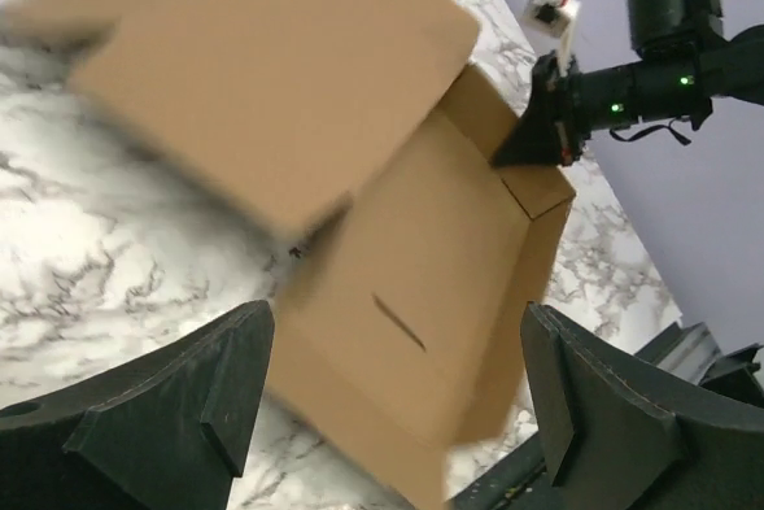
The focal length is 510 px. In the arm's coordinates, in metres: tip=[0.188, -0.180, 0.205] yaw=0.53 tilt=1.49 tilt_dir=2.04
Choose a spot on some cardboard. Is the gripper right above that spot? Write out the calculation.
Cardboard: at (309, 85)
Spot straight below the gripper: (186, 442)
Gap right in the picture ≈ 0.002 m
Gap up in the picture ≈ 0.226 m
Picture right, in the arm's axes = (cos(yaw), sin(yaw)) = (cos(0.53), sin(0.53)) = (0.863, 0.506)
Picture up, in the arm's axes = (-sin(yaw), cos(yaw)) = (-0.506, 0.863)
Move = gap right * picture right + gap up * picture up = 0.002 * (0.863, 0.506) + 0.226 * (-0.506, 0.863) = (-0.113, 0.196) m
New position = tip + move = (0.188, -0.180) + (-0.113, 0.196) = (0.075, 0.016) m
Distance to move = sqrt((-0.113)^2 + 0.196^2) = 0.226 m
Lined up (within 0.02 m)? 0.226 >= 0.02, so no
